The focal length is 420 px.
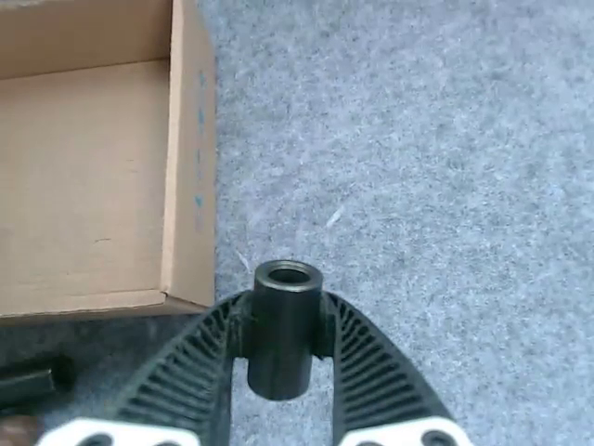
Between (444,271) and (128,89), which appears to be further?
(128,89)

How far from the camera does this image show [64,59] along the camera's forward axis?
24.8 centimetres

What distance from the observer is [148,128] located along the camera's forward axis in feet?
0.786

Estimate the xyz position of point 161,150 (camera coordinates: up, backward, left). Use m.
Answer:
(0.041, -0.235, 0.082)

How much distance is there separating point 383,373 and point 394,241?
12.4 centimetres

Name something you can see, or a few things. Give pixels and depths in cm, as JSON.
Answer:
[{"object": "upright black sleeve", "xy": [283, 325], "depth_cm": 11.3}, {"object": "box wall", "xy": [190, 167], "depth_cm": 18.6}]

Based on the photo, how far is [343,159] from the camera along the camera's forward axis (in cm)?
22.5

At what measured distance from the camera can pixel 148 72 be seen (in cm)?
25.0

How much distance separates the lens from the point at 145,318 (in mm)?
210

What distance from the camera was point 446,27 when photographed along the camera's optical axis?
9.53 inches

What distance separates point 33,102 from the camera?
0.251 meters

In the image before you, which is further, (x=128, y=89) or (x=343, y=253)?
(x=128, y=89)

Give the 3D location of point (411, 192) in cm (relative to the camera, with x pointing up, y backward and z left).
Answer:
(1.6, -21.6, -5.4)

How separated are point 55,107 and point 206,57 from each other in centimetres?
10.1

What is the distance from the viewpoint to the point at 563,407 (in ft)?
0.599

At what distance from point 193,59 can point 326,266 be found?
4.69 inches

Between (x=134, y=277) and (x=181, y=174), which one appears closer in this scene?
(x=181, y=174)

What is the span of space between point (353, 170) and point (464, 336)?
0.322ft
